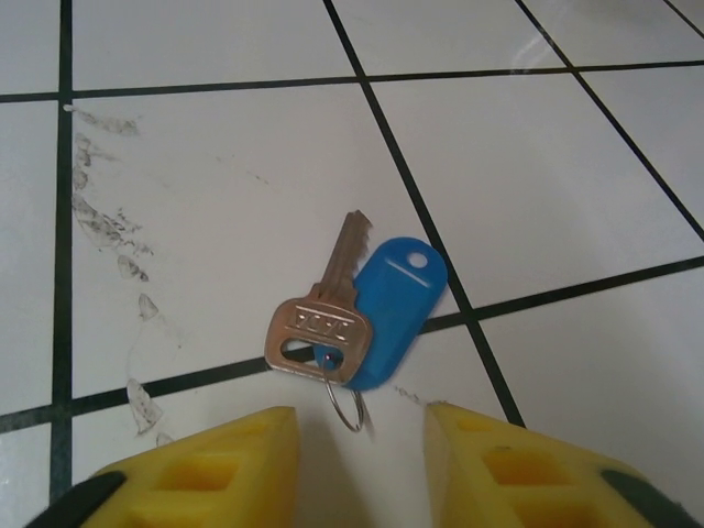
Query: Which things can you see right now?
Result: I can see a metal key, a blue tag, a small metal ring, white tiles with dark lines, and two yellow gripper fingers.
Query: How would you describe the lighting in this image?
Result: Somewhat dim and uneven
Query: Which of these two is further from the camera: the blue tag at (391, 307), the tiled floor at (550, 165)?
Result: the tiled floor
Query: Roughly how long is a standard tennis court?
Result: About 24 metres
Query: The surface at (383, 199) is how far from the camera?
Result: 13.6 centimetres
Query: Depth to the surface at (674, 354), please.
Result: 12.5 centimetres
Query: How far from the camera would you say the dull silver metal key at (316, 320) is?
Result: 11.0 centimetres
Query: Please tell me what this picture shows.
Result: A metal key with a blue plastic tag lies on a white tiled surface with dark grout lines, in front of two yellow gripper fingers.
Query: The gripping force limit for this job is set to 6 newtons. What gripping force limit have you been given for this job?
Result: The gripping force limit is 6 newtons.
